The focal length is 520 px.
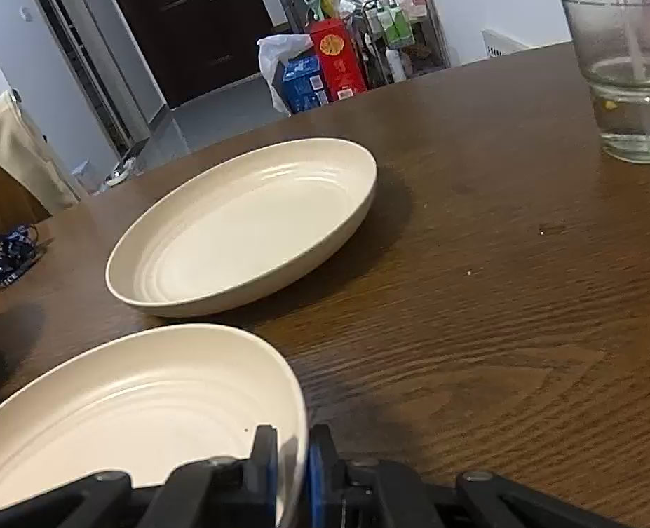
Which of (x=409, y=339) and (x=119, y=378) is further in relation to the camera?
(x=409, y=339)

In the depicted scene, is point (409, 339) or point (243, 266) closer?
point (409, 339)

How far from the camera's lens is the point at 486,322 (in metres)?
0.235

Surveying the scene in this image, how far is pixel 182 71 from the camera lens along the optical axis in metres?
4.572

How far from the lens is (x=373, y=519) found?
0.087 meters

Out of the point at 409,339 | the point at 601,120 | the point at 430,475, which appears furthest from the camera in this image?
the point at 601,120

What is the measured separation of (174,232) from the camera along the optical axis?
1.338 feet

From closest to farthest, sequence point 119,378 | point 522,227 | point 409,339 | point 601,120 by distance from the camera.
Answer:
point 119,378, point 409,339, point 522,227, point 601,120

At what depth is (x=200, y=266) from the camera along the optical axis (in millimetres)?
352

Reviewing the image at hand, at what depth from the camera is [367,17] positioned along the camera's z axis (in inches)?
69.58

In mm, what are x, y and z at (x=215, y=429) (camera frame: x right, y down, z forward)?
(-40, 60, 180)

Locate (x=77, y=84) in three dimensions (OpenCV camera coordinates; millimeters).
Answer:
(-1703, -1303, 3223)

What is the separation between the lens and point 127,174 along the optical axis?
3.067 m

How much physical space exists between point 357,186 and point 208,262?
11.4 cm

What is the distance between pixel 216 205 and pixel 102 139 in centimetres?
342.4

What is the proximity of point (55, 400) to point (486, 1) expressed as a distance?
1390 millimetres

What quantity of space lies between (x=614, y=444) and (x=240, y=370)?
14.3cm

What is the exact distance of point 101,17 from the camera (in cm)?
383.8

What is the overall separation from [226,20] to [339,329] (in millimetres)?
4777

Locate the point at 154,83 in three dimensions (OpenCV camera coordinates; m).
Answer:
(-1.587, -1.756, 4.586)

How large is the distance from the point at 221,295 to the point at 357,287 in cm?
7.4

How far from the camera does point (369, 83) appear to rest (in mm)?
1875

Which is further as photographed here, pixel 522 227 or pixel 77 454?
pixel 522 227
